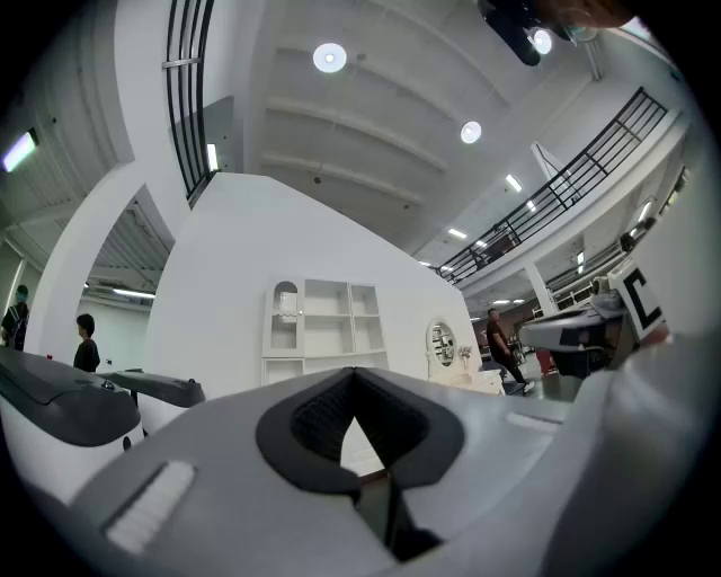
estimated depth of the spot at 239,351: 1.15 m
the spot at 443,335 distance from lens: 2.09 m
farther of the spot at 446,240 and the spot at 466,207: the spot at 446,240
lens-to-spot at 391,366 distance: 1.60 m
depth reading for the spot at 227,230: 1.54 m
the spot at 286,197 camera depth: 2.11 m
